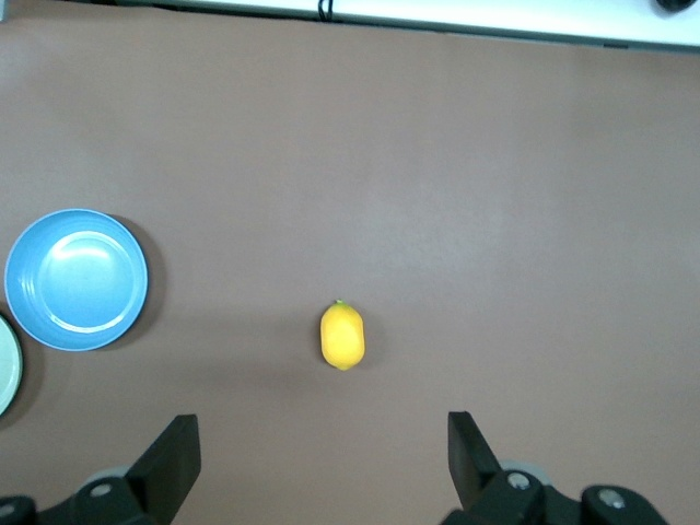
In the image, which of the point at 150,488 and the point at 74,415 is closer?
the point at 150,488

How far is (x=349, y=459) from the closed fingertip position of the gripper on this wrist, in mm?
485

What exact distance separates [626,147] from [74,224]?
794 millimetres

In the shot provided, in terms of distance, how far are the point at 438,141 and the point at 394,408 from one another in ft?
1.26

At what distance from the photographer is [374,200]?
23.81 inches

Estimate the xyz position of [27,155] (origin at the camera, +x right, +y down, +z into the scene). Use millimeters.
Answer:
(-472, -158, 609)

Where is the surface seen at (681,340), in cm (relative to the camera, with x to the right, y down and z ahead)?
(46.9, 10.9, 59.7)

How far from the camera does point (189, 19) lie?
613mm

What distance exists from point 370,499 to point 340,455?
7.5cm

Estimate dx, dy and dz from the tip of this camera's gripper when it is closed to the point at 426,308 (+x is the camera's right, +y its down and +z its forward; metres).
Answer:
(0.115, 0.004, 0.437)

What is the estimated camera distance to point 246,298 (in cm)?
60.3

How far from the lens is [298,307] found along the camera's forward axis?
60.3 centimetres

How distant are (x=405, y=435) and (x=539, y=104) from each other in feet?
1.68

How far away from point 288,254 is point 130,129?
0.962 feet

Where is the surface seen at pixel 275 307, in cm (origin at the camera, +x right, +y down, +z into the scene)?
(-11.0, 6.2, 60.3)

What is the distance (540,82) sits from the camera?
0.61 meters

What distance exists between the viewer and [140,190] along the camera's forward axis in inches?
23.91

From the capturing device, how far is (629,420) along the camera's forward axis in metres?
0.59

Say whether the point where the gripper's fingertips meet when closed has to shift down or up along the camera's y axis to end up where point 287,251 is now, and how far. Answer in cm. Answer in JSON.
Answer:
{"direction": "up", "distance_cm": 7.9}

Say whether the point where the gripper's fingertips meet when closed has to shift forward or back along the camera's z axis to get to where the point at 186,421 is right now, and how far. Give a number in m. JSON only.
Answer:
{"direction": "back", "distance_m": 0.024}

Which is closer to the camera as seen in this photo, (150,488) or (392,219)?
(150,488)

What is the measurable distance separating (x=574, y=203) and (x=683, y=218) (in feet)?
0.52

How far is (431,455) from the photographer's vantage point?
0.60 metres

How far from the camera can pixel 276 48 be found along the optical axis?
0.61 metres
